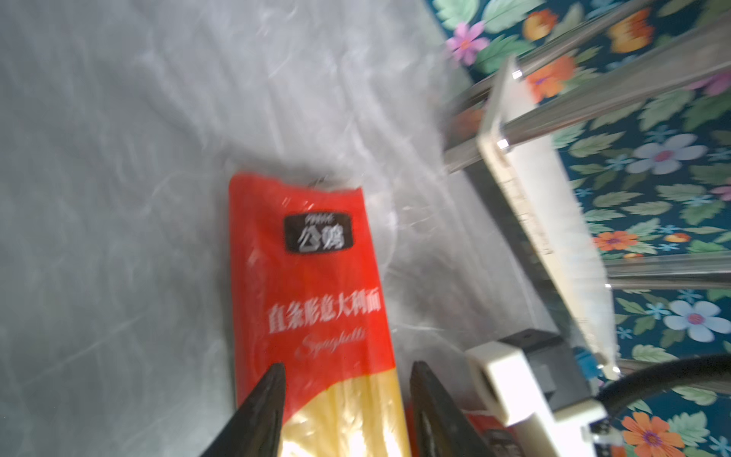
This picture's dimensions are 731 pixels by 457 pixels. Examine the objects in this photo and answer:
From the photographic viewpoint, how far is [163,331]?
0.394 ft

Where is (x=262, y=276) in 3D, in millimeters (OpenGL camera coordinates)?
(-46, -22, -128)

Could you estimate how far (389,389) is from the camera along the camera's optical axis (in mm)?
141

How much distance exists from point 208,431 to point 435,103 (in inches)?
14.35

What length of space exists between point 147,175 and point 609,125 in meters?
0.657

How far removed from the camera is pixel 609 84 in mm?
201

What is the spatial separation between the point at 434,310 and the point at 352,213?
147mm

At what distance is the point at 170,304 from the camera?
124 millimetres

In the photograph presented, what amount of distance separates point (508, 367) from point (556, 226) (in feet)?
0.981

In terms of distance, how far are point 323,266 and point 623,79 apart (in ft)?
0.861

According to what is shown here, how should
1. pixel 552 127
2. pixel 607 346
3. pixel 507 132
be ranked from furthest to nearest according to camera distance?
pixel 607 346
pixel 507 132
pixel 552 127

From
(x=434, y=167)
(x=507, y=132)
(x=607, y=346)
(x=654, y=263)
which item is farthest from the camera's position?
(x=654, y=263)

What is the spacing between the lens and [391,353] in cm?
15.0

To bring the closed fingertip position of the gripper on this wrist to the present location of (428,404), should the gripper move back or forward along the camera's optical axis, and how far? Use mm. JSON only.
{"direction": "back", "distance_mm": 17}

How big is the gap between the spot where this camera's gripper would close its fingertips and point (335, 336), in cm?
4.2

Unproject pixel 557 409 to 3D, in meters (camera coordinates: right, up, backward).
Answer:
(0.100, -0.082, -0.123)

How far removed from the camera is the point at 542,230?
299 millimetres

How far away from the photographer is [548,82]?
42.2cm

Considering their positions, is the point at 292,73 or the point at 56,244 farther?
the point at 292,73

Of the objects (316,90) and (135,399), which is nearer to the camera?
(135,399)

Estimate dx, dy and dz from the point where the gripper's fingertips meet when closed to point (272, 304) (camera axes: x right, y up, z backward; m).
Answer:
(-0.041, 0.016, -0.032)

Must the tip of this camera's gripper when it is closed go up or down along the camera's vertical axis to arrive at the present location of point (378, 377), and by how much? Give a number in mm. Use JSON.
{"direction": "down", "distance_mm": 25}

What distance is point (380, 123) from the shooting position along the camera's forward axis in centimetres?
24.9

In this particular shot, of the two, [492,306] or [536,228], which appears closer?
[536,228]

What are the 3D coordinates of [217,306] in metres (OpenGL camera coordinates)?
(-0.072, -0.038, -0.136)

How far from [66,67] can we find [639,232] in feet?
3.162

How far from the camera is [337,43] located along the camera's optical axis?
0.757 feet
